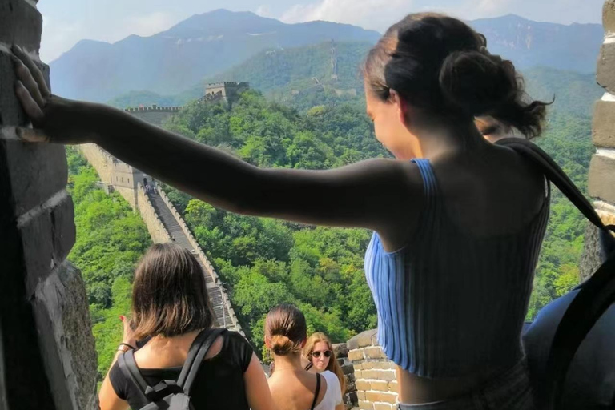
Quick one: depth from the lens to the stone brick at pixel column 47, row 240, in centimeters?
Approx. 152.9 cm.
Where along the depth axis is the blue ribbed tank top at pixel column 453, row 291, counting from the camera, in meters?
Approx. 1.471 m.
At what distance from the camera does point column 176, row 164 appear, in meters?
Approx. 1.360 m.
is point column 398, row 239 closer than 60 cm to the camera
No.
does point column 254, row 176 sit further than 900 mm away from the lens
Yes.
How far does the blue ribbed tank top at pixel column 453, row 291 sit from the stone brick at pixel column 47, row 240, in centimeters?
Approx. 68.1 cm.
